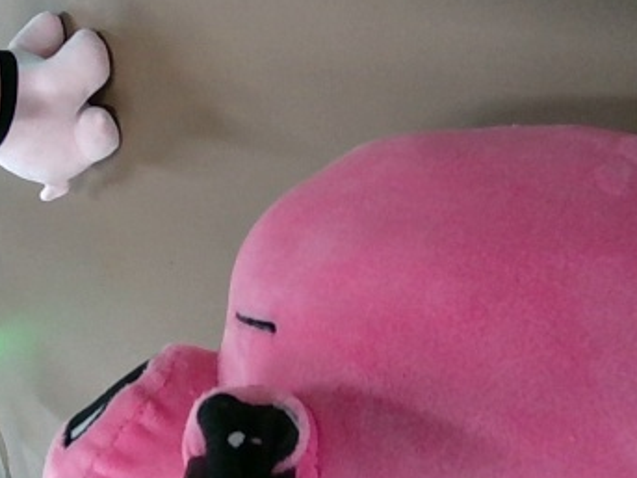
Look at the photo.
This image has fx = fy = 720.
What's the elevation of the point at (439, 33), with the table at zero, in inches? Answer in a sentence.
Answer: It's 0.0 inches up.
